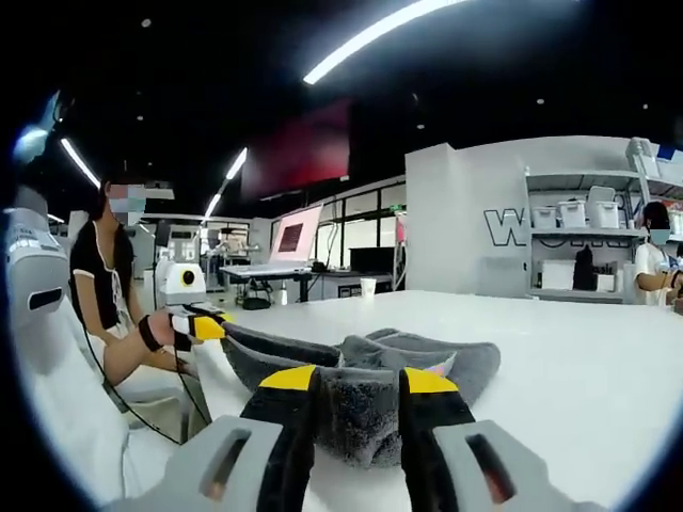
Q1. Find the distance between the surface at (409, 196) and the camera. I need it in m.
A1. 3.01

Q2. Find the distance between the surface at (211, 172) and the camera. I need it in m.
A2. 3.51

Q3. Find the distance between the surface at (215, 277) and the camera. I need it in m.
A3. 4.59

Q4. Find the distance between the surface at (446, 220) and the camera. I need it in m.
A4. 2.64

Q5. Find the distance between the surface at (448, 338) and the camera. I need it in m.
A5. 0.44

Q6. Find the distance between the surface at (488, 292) and the camera. I need it in m.
A6. 2.25

Q7. Report the point-to-point distance between the surface at (215, 277) and the surface at (448, 338). I need it in m.
A7. 5.41

